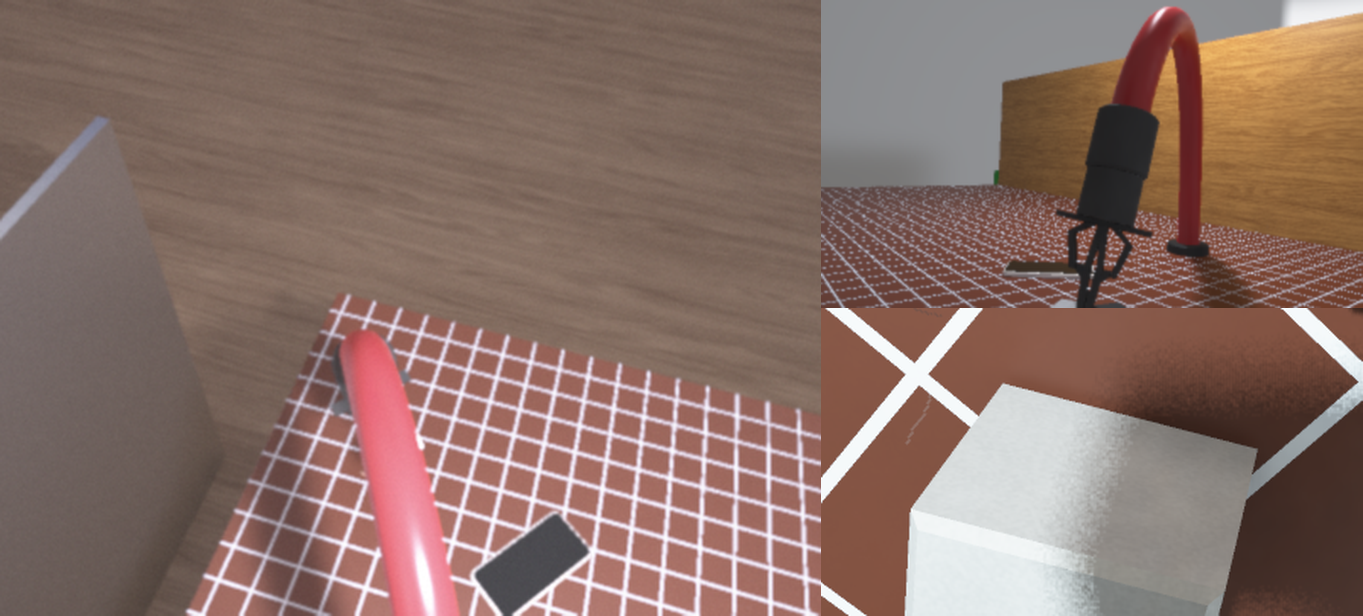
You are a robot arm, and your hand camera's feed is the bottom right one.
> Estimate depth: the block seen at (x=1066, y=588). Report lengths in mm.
I'd say 118 millimeters.
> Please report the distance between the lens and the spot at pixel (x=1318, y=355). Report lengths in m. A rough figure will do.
Its depth is about 0.14 meters.
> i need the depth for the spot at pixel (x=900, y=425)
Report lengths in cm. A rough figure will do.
Looks like 16 centimeters.
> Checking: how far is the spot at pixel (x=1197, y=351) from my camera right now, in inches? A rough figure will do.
6 inches.
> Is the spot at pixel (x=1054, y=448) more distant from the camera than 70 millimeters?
Yes
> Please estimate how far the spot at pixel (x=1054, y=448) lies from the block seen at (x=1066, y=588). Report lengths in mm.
23 millimeters or so.
